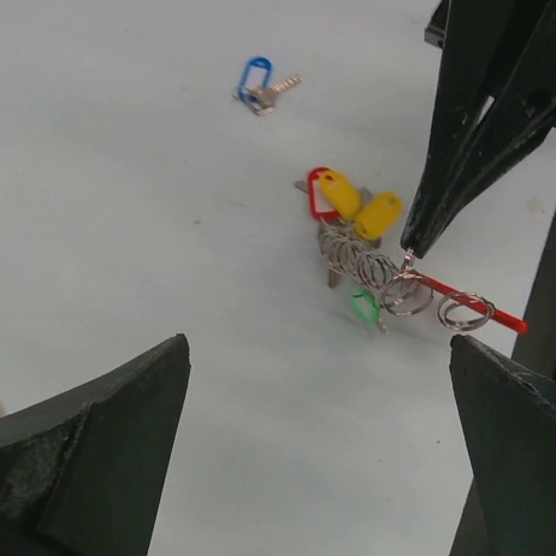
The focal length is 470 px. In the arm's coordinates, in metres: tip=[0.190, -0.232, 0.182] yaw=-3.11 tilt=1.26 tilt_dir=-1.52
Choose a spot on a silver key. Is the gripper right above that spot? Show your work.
Silver key: pixel (264, 96)
Spot straight below the gripper: (334, 417)
Error right in the image ≈ -0.057 m
Error up in the image ≈ 0.263 m
Image right, in the arm's axes = (cos(yaw), sin(yaw)) = (cos(-3.11), sin(-3.11)) = (-1.000, -0.032)
Image up, in the arm's axes = (-sin(yaw), cos(yaw)) = (0.032, -1.000)
Move = error right × image right + error up × image up = -0.057 × (-1.000, -0.032) + 0.263 × (0.032, -1.000) = (0.065, -0.261) m
Goal = tip + move = (0.190, -0.232) + (0.065, -0.261) = (0.255, -0.493) m
Length of the move = √(0.065² + (-0.261)²) = 0.269 m
Lined up (within 0.02 m)? 0.269 ≥ 0.02, so no
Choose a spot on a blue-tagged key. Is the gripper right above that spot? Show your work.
Blue-tagged key: pixel (255, 75)
Spot straight below the gripper: (334, 417)
Error right in the image ≈ -0.065 m
Error up in the image ≈ 0.287 m
Image right, in the arm's axes = (cos(yaw), sin(yaw)) = (cos(-3.11), sin(-3.11)) = (-1.000, -0.032)
Image up, in the arm's axes = (-sin(yaw), cos(yaw)) = (0.032, -1.000)
Move = error right × image right + error up × image up = -0.065 × (-1.000, -0.032) + 0.287 × (0.032, -1.000) = (0.074, -0.285) m
Goal = tip + move = (0.190, -0.232) + (0.074, -0.285) = (0.264, -0.517) m
Length of the move = √(0.074² + (-0.285)²) = 0.294 m
Lined up (within 0.02 m)? 0.294 ≥ 0.02, so no
